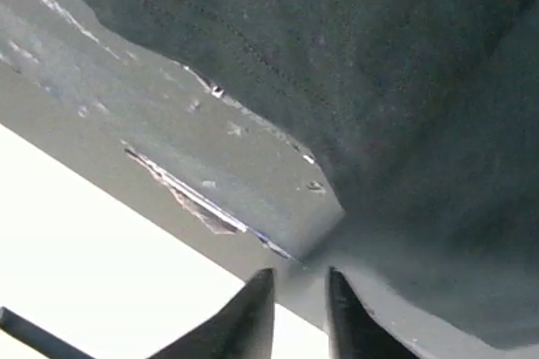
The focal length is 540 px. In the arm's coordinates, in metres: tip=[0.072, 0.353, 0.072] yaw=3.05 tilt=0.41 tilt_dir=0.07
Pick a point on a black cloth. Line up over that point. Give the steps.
Black cloth: pixel (505, 65)
Going straight down, the gripper lands at: (366, 151)
Offset right in the picture ≈ 0.033 m
Offset up in the picture ≈ 0.042 m
Picture right, in the arm's axes = (cos(yaw), sin(yaw)) = (cos(3.05), sin(3.05)) = (-0.996, 0.091)
Picture up, in the arm's axes = (-sin(yaw), cos(yaw)) = (-0.091, -0.996)
Move = offset right * picture right + offset up * picture up = 0.033 * (-0.996, 0.091) + 0.042 * (-0.091, -0.996) = (-0.037, -0.039) m
Goal = tip + move = (0.072, 0.353) + (-0.037, -0.039) = (0.035, 0.314) m
Distance to move = sqrt((-0.037)^2 + (-0.039)^2) = 0.054 m
Lined up before moving (within 0.02 m)? 0.054 >= 0.02, so no
